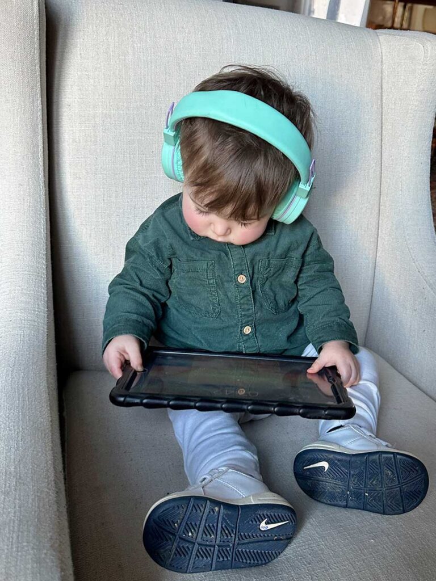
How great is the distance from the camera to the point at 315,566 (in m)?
0.55

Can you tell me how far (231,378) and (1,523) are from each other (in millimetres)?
327

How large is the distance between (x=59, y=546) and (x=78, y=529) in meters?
0.20

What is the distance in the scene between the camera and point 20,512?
15.8 inches

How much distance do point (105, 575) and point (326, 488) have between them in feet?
0.86

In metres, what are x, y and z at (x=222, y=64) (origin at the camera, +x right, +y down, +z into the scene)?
(0.01, -0.36, 0.87)

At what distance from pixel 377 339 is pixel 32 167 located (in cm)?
67

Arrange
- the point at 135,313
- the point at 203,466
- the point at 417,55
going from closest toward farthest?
1. the point at 203,466
2. the point at 135,313
3. the point at 417,55

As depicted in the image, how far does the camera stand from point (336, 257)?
99 cm

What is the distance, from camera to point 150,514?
54cm

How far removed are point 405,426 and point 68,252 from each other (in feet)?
1.89

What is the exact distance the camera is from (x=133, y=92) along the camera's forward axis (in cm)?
84

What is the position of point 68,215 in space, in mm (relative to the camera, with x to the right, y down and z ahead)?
(-235, -118, 854)

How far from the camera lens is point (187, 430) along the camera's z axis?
718 millimetres

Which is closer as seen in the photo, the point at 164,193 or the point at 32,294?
the point at 32,294

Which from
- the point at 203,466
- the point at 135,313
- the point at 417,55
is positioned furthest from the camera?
the point at 417,55

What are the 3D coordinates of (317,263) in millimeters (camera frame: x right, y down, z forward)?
(155, -42, 848)

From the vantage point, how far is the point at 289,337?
862mm

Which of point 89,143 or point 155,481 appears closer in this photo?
point 155,481

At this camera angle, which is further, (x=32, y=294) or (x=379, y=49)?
(x=379, y=49)

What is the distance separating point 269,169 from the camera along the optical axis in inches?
25.3

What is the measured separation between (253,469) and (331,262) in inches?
14.2

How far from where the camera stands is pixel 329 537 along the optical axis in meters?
0.58
